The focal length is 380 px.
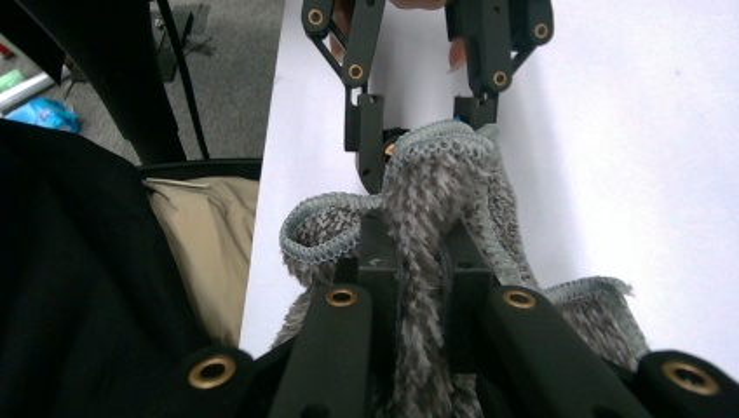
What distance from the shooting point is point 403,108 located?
0.23 m

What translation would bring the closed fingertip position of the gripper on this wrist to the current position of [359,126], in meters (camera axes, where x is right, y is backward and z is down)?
(-0.012, -0.027, -0.037)

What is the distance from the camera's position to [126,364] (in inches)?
8.78

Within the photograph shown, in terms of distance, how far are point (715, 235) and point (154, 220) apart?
0.34 m

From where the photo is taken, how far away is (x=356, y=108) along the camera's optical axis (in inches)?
5.51

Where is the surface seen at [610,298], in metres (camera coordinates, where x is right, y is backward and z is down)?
(0.060, -0.093, 0.022)

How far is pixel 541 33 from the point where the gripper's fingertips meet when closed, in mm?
97

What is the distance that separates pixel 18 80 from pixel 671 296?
4.908 feet

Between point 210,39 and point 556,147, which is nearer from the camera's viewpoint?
point 556,147

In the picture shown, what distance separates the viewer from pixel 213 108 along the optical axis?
1.09 meters

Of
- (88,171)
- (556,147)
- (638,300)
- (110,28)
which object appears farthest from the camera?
(110,28)

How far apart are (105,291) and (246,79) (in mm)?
1032

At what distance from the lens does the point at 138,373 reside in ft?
0.73

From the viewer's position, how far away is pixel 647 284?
17.9 cm

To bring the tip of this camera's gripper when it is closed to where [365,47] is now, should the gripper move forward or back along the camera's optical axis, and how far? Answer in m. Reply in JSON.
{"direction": "forward", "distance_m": 0.021}

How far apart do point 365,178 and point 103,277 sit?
19.1 cm

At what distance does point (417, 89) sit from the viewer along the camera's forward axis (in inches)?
9.14

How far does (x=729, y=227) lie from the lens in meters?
0.19

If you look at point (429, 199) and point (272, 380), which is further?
point (429, 199)

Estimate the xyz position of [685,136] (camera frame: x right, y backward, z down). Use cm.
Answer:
(18.2, -21.5, -4.1)

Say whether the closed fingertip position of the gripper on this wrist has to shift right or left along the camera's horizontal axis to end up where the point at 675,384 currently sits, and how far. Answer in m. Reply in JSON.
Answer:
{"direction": "right", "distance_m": 0.033}

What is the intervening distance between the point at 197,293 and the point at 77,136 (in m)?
0.15

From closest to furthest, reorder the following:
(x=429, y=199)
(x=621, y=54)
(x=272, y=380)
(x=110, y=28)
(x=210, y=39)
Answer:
(x=272, y=380) → (x=429, y=199) → (x=621, y=54) → (x=110, y=28) → (x=210, y=39)

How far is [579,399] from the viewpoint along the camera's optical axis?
47 mm

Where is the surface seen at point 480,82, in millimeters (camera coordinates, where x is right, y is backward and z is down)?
(43, -147, -49)

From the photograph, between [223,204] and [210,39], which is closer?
[223,204]

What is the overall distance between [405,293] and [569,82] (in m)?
0.22
